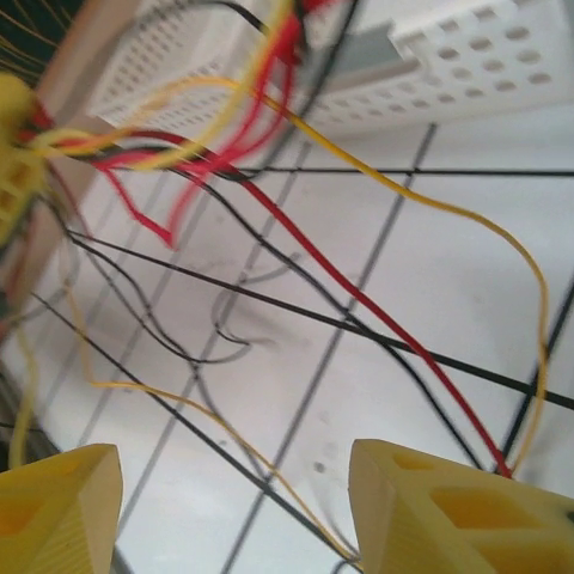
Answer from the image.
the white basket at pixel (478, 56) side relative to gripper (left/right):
right
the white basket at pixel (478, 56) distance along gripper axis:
7 inches
